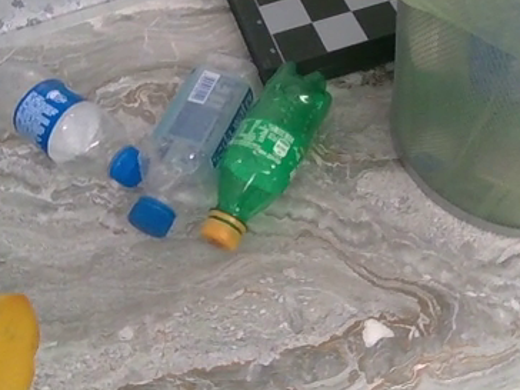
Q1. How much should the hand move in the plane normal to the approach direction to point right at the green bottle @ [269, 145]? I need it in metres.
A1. left 0.032 m, then down 0.133 m

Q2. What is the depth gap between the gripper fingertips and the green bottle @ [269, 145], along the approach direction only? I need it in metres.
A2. 0.304 m

